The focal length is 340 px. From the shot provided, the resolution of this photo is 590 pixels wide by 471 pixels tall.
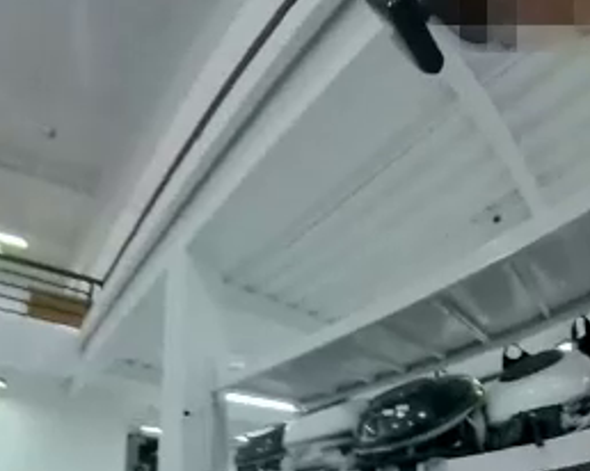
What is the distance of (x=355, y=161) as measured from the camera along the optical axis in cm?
197.6

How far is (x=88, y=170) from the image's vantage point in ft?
17.228

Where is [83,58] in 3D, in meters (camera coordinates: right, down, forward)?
(-2.466, -2.513, 3.953)

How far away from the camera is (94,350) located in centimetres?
289.1

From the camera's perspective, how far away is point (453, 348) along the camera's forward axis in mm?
1320

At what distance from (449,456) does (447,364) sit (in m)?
0.724

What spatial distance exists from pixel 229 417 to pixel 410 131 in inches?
64.07

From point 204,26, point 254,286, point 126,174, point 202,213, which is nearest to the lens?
point 202,213

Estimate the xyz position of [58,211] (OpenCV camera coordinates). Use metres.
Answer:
(-4.342, -0.712, 5.657)

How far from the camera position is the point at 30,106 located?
4.168 meters

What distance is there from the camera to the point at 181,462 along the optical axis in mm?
1125

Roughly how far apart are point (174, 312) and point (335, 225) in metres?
1.161

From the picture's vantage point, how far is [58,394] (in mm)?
3644

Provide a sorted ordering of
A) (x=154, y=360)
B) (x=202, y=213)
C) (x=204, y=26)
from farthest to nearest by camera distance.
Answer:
(x=204, y=26), (x=154, y=360), (x=202, y=213)

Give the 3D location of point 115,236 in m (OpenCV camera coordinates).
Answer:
(-2.719, -0.097, 4.961)

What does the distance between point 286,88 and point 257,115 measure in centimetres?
20.6

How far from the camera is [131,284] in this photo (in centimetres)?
245.4

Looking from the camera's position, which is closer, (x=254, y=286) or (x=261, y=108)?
(x=261, y=108)

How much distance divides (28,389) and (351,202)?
455.5 cm

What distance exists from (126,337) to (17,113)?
414.9 centimetres

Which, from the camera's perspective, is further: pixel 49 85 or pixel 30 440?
pixel 49 85

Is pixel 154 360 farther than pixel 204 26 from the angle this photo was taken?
No

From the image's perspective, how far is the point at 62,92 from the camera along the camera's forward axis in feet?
13.774
